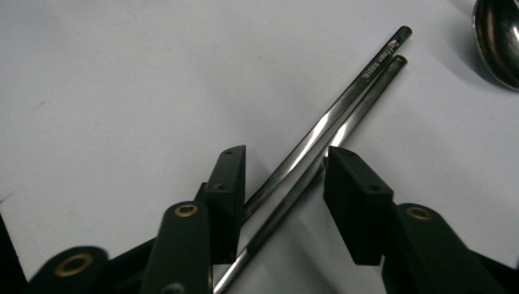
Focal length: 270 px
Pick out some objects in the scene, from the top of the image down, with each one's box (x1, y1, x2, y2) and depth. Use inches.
- metal chopstick: [242, 26, 413, 223], 5.1 in
- metal chopstick: [214, 56, 406, 294], 5.0 in

